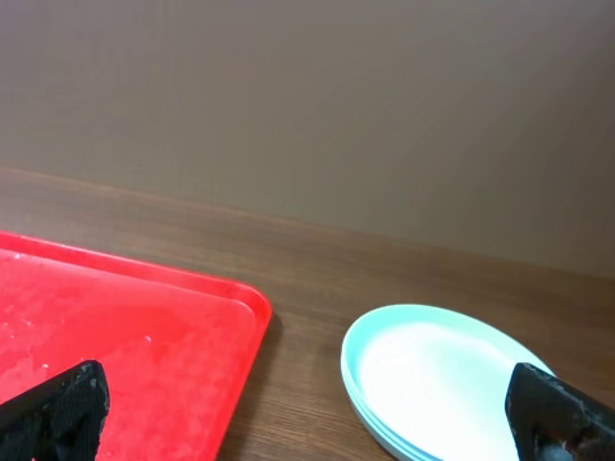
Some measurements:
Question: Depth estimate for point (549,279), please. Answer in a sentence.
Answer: It's 56.9 cm away.

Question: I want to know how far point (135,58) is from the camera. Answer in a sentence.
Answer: The camera is 57.8 cm from point (135,58).

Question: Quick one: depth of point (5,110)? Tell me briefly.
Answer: Around 64.0 cm.

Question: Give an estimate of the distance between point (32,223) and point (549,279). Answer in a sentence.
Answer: The distance is about 67.9 cm.

